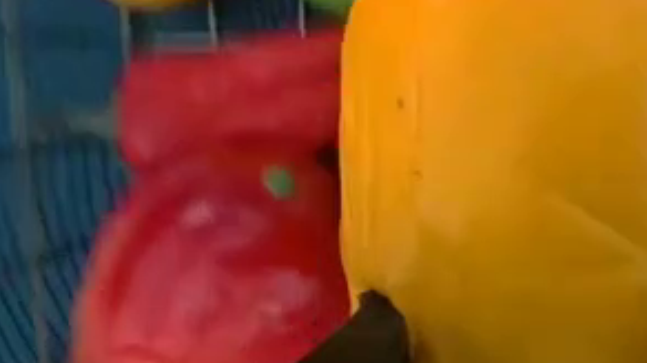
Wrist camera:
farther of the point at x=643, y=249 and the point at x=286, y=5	the point at x=286, y=5
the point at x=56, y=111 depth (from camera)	24.2 cm
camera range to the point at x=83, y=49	23.9 cm
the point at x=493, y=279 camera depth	9.0 cm
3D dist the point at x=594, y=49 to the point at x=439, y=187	2.6 cm
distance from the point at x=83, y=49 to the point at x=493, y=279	18.3 cm
